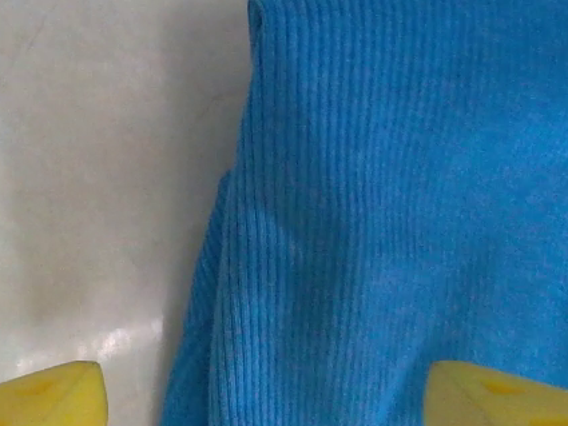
How far is point 238,407 from me, looking through this camera (inches)? Digits only.
4.2
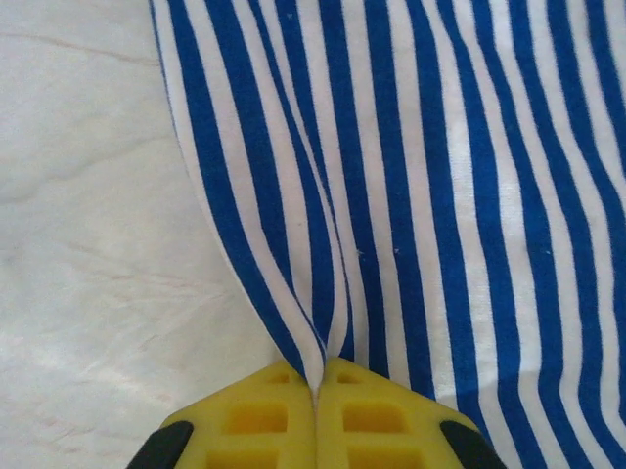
How far is point 111,277 from me, looking through this camera (inches)? Digits only.
3.7
